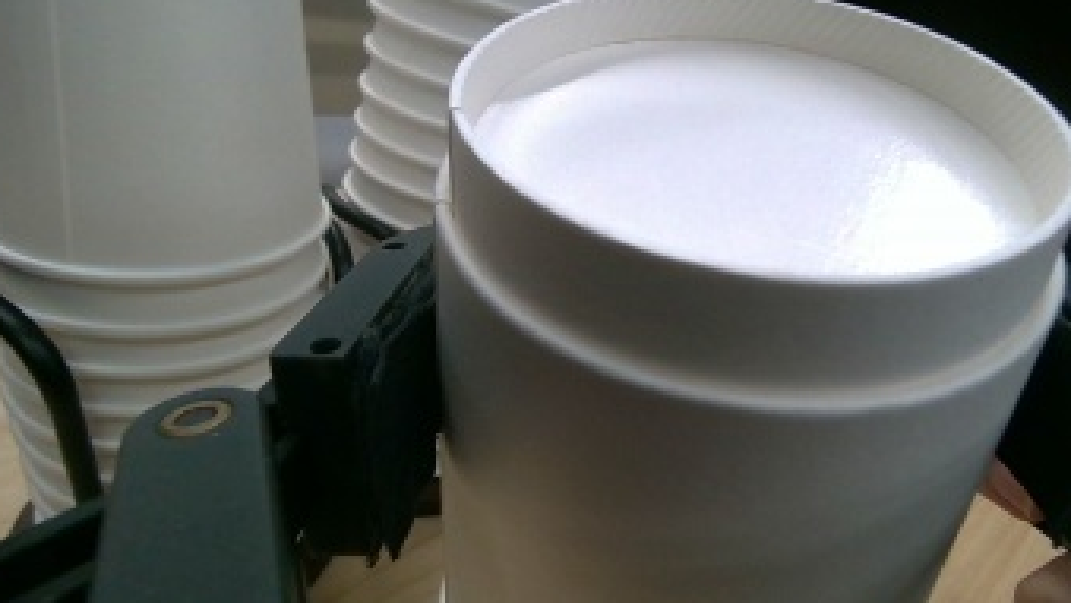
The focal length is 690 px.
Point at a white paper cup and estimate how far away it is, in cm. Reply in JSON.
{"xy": [734, 393], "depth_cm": 5.7}
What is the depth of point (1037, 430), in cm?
8.0
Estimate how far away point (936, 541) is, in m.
0.075
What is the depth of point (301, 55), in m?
0.193
